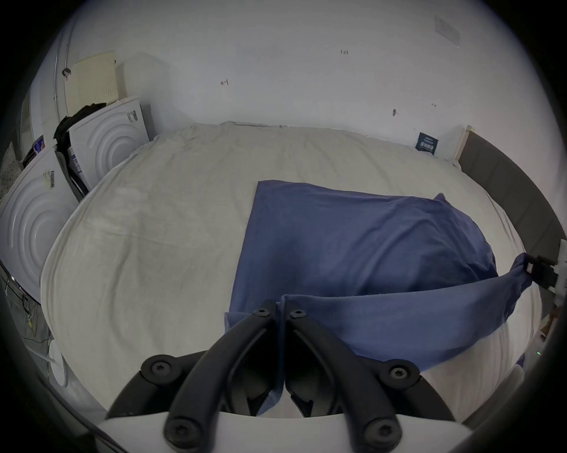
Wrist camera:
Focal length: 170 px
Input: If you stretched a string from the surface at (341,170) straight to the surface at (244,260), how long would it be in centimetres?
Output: 34.1
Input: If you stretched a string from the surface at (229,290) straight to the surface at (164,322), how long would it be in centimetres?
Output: 10.2
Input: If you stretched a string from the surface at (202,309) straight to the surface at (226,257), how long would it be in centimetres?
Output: 8.1
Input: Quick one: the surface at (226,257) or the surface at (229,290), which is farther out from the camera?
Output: surface at (226,257)
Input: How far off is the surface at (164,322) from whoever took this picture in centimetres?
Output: 15.7
